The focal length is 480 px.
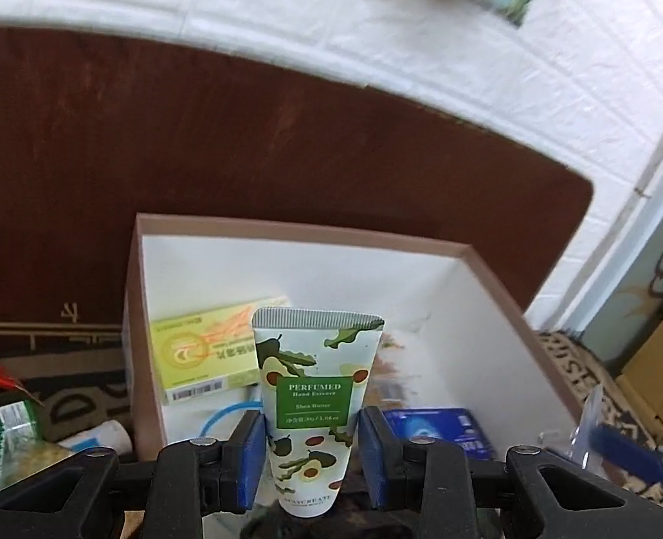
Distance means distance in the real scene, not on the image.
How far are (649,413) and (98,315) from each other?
130.5 cm

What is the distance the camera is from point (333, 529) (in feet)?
0.721

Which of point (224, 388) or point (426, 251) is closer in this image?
point (224, 388)

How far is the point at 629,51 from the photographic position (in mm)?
460

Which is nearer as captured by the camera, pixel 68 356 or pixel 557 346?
pixel 68 356

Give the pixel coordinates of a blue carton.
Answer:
(438,429)

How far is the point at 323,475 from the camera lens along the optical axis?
0.456ft

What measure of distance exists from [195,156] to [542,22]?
13.62 inches

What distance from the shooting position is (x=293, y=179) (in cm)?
34.7

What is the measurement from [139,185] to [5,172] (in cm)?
9.3

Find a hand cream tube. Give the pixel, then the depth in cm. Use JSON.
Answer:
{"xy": [312, 404], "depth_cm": 12.7}

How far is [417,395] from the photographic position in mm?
430

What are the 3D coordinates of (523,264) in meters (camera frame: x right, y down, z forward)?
(0.226, -0.009, 0.537)

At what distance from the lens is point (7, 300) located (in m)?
0.300

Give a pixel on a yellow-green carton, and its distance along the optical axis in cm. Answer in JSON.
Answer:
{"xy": [213, 349], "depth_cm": 34.8}

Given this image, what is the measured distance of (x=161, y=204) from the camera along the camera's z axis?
314 mm

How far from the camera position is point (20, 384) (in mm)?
274

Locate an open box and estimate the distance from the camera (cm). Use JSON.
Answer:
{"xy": [476, 269], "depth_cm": 43.3}

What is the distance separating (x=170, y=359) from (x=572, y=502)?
0.306m

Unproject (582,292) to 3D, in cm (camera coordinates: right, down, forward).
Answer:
(43.5, 3.4, 75.2)

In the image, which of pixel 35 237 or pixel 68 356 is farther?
pixel 68 356
